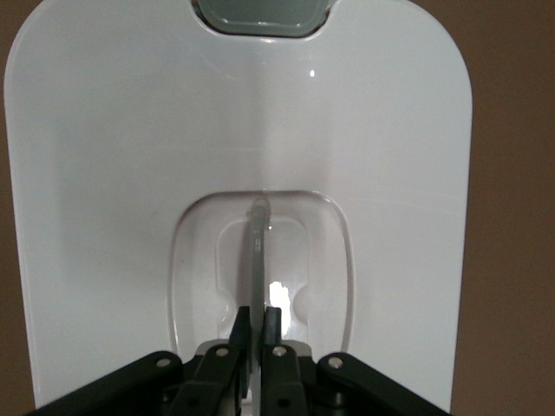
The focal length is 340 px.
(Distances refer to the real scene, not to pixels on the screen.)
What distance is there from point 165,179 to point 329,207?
8.8 centimetres

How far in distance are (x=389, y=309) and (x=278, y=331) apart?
9.0 cm

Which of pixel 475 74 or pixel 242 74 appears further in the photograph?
pixel 475 74

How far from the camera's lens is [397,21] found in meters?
0.174

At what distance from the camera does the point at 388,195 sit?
0.187m

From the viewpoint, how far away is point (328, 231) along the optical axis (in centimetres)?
18.4

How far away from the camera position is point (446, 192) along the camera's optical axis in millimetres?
194

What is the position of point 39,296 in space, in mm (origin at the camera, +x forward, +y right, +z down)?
(180, -130, 46)

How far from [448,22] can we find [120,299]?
23.9cm

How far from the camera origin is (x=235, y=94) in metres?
0.174

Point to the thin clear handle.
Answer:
(257, 247)

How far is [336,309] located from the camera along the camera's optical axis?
7.44 inches

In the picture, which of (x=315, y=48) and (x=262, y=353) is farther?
(x=315, y=48)

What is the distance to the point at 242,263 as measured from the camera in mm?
179

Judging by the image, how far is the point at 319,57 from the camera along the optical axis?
0.174 m

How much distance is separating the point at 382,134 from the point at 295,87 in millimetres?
54

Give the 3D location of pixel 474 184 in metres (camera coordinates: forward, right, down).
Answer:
(0.210, 0.122, -0.017)
